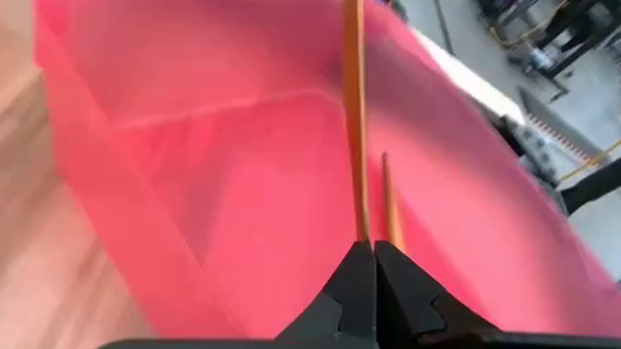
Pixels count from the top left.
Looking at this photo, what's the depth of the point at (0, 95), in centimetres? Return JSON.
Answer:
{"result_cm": 14.5}
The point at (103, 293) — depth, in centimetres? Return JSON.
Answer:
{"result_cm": 12.7}
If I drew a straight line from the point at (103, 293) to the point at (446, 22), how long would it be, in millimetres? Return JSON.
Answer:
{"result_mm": 3568}
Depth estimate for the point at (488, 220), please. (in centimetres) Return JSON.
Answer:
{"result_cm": 22.9}
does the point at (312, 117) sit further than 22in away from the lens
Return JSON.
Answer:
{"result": false}
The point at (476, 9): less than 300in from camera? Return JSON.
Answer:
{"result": true}
